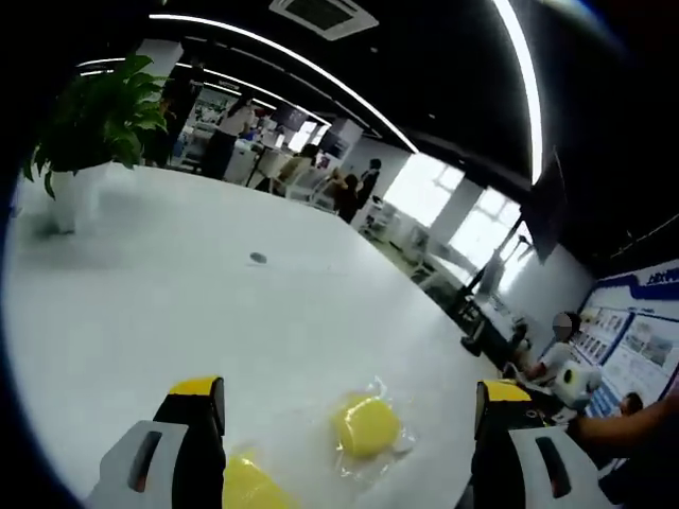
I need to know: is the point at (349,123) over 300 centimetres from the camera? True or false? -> true
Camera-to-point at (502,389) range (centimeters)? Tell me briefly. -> I'd say 8.2 centimetres.
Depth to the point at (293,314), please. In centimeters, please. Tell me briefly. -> The point at (293,314) sits about 38.3 centimetres away.
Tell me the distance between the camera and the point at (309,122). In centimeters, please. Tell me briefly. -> 541.5 centimetres.
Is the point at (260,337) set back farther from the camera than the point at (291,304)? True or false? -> false
